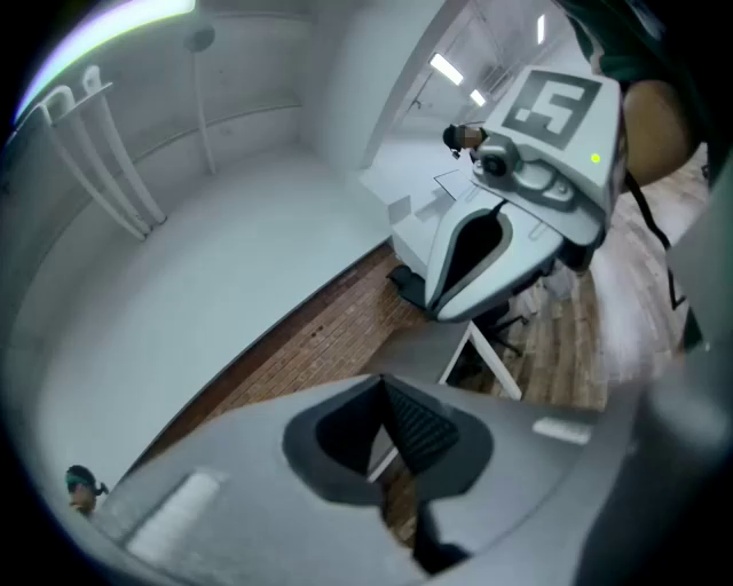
Give a pixel on any table, and its distance along the optical axis in metres. Answer "absent" if you can't see it.
Answer:
(x=465, y=340), 0.72 metres
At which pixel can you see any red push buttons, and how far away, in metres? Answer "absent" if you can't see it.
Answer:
absent
